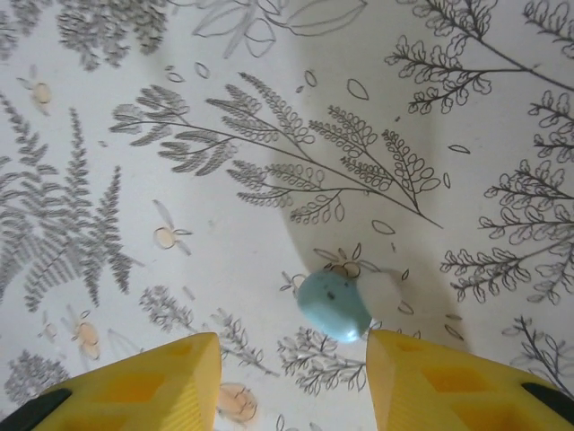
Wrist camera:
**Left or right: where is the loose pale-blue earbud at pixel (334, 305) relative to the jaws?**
right

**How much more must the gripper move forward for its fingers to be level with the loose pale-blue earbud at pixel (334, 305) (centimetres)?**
0.8

